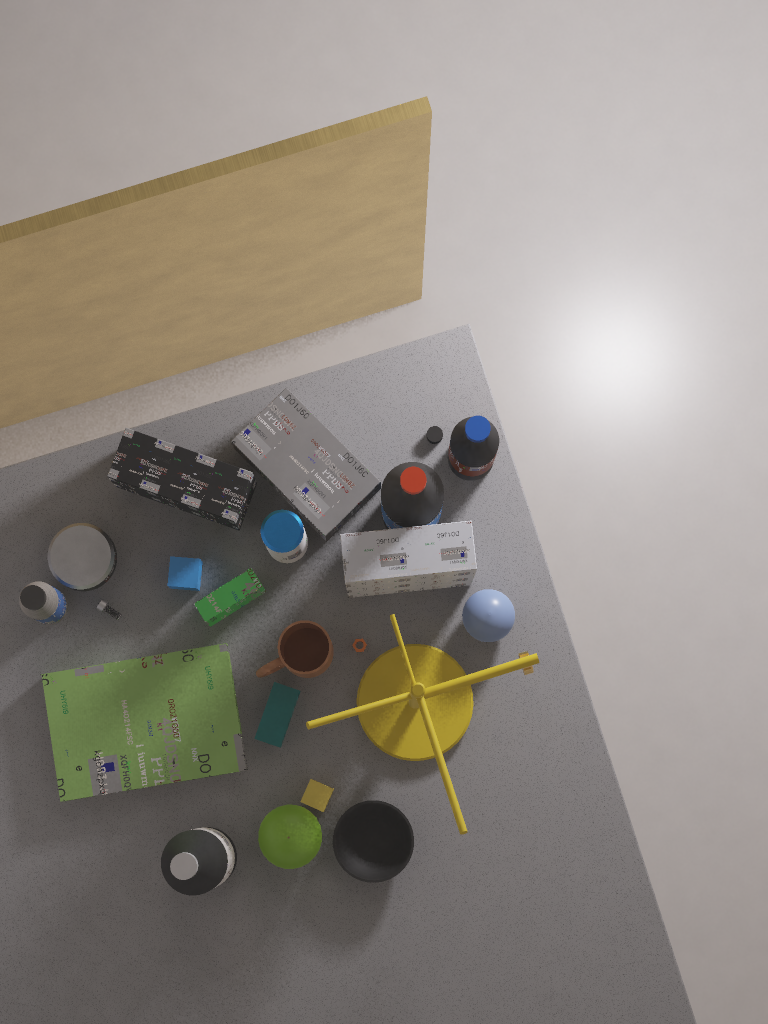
Does the block at (185, 573) have a width larger than 0.05 metres? Reply YES or NO. -> NO
What distance separates the box at (408, 559) from the camera? -> Around 2.53 metres.
What's the depth to the mug? -> It's about 2.72 metres away.
distance from camera to the block at (185, 573)? -> That's 2.70 metres.
